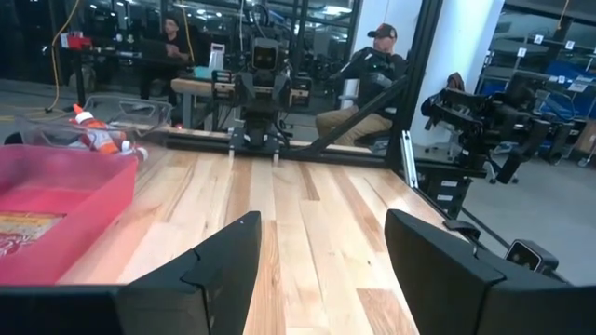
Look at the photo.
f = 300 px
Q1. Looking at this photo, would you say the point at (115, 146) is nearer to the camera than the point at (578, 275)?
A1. Yes.

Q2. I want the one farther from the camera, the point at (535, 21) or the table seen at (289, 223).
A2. The point at (535, 21).

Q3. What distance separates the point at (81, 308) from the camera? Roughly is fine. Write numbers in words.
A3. Thirty-five millimetres.

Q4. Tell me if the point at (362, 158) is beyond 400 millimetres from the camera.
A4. Yes.

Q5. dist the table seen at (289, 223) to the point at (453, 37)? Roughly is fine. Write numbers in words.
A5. Four thousand five hundred fifty-eight millimetres.

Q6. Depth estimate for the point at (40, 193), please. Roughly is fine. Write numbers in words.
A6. Four hundred fifty-two millimetres.

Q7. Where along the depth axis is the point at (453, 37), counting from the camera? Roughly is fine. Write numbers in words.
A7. Four thousand fifty-nine millimetres.

